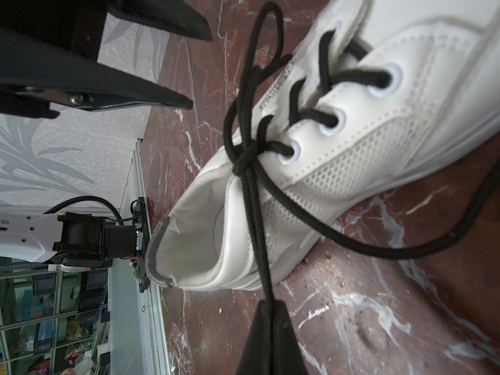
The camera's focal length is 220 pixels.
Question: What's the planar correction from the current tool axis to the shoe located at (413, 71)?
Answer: Right: 4.3 centimetres, up: 8.7 centimetres.

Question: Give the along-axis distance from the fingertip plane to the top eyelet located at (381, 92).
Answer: 1.1 centimetres.

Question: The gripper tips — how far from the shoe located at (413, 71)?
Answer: 9.7 centimetres.

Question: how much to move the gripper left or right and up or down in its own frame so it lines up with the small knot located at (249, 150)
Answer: Left: 0.6 centimetres, up: 6.1 centimetres.

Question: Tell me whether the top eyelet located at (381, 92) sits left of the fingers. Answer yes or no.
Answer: No.

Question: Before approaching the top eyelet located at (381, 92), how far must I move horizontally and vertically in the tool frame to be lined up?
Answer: Right: 3.6 centimetres, up: 8.1 centimetres.

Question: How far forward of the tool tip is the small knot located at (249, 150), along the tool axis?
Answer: 1.9 centimetres.

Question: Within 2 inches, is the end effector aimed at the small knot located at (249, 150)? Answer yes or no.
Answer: No.

